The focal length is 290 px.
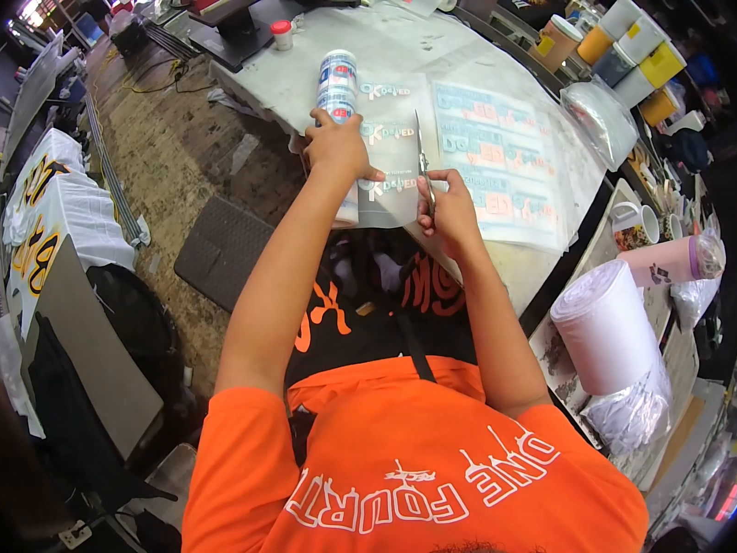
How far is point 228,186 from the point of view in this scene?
1.20m

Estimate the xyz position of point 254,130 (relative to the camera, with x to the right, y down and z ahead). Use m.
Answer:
(-0.579, -0.738, 1.228)

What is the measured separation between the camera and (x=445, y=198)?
1.095 feet

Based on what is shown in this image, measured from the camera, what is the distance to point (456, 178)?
369mm

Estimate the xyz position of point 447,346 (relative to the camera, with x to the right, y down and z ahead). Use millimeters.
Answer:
(153, 136, 525)

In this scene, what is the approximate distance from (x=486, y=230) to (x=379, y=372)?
11.94 inches

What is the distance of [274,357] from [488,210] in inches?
15.32

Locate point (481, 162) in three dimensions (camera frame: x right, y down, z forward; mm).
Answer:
(200, -200, 446)

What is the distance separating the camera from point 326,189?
30.2cm

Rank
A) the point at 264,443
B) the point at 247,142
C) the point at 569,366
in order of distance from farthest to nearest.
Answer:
the point at 247,142 > the point at 569,366 > the point at 264,443

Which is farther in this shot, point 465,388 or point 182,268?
point 182,268

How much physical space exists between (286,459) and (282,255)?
200 millimetres

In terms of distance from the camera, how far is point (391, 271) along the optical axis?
1076mm

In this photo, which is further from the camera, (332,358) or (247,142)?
(247,142)

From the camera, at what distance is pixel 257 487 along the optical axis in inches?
6.83

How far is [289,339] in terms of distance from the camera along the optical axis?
0.953 feet

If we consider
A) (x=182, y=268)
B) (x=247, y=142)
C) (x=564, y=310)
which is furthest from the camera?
(x=247, y=142)

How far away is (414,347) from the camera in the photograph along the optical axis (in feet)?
1.66

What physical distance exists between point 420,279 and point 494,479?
472 millimetres

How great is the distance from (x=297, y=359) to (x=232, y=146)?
1.21 m

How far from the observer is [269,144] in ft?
4.11

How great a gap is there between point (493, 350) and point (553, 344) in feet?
0.64
